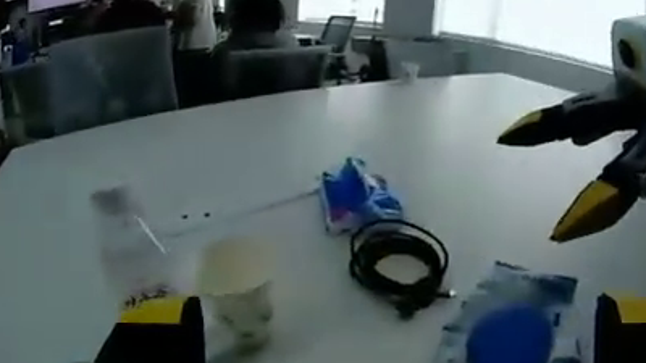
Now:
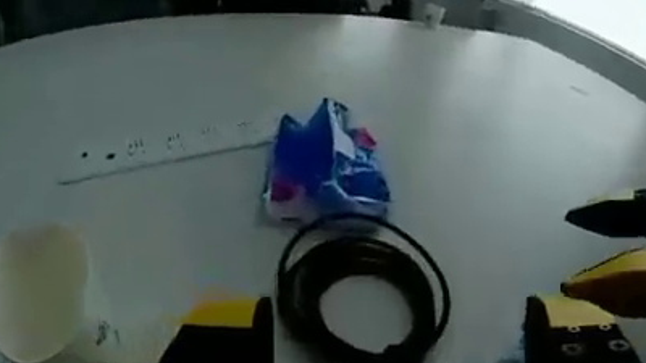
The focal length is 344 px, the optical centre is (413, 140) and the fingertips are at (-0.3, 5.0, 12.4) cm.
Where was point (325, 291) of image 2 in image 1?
[378, 262]
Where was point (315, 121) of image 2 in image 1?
[345, 172]
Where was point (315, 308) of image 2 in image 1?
[373, 270]
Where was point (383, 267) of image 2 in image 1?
[407, 245]
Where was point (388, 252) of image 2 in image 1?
[408, 238]
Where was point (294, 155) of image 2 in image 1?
[338, 194]
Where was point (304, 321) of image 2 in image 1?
[370, 275]
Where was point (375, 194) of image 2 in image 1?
[394, 207]
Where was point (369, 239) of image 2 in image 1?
[396, 232]
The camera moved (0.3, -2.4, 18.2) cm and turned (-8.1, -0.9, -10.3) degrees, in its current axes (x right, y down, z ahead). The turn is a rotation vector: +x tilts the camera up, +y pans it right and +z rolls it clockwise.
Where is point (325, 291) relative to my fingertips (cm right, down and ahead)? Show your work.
Same point in image 1: (378, 262)
Lens distortion: noticeable, but triangulation still works here
With the camera's turn undone = (378, 262) rotated by (8.1, 0.9, 10.3) degrees = (368, 202)
Shift in y = 202 - 291 = -89 px
Pixels from centre = 202 - 140 = 62 px
Depth = (focal length * move down - pixels from centre * move ahead) / shift = (344 * (-2.4) - 62 * 18.2) / (-89) = (-825.6 - 1128.4) / (-89) = -1954 / (-89) = 22.0 cm
Right of the camera: about -6.2 cm
Down from the camera: about 10.7 cm
Offset = (right, down, depth) - fingertips = (-6.2, 10.7, 22.0) - (-0.3, 5.0, 12.4) = (-5.9, 5.7, 9.6) cm
Between the fingers? no
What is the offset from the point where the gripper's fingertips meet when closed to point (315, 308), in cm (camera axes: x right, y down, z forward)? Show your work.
Same point in image 1: (373, 270)
Lens distortion: too large to triangulate
Depth by eye: about 18.6 cm
Right of the camera: about -6.0 cm
Down from the camera: about 10.3 cm
Offset = (right, down, depth) - fingertips = (-6.0, 10.3, 18.6) - (-0.3, 5.0, 12.4) = (-5.7, 5.3, 6.2) cm
Between the fingers? no
